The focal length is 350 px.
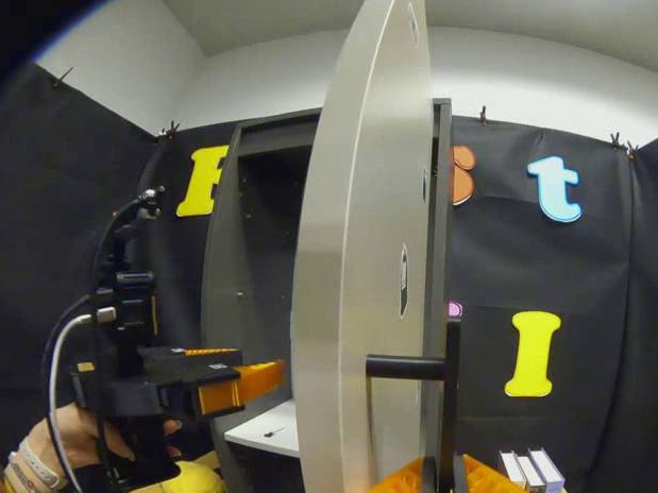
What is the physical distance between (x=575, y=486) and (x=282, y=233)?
1160 mm

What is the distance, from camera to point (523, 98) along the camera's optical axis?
3.327 ft

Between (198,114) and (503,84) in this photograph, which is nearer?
(503,84)

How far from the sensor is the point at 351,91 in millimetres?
137

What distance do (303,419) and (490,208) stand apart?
0.892 meters

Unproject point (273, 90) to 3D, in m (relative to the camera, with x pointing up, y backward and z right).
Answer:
(0.729, -1.282, -0.279)

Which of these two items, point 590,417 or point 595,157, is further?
point 595,157

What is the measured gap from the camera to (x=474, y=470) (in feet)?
0.308

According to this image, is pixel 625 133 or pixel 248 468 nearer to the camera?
pixel 248 468

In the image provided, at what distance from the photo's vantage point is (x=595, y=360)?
66.2 cm

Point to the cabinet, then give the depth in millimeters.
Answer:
[233,265], 581 millimeters

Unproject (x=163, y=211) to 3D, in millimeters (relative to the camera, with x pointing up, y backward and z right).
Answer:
(159, -1106, -596)

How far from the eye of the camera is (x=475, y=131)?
93.5 cm

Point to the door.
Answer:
[363, 265]

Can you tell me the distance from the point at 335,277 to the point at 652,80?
2.006 meters

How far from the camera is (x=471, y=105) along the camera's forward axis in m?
1.043

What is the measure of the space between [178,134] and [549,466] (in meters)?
1.614

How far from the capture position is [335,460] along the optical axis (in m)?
0.100

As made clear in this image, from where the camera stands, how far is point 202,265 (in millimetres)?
997
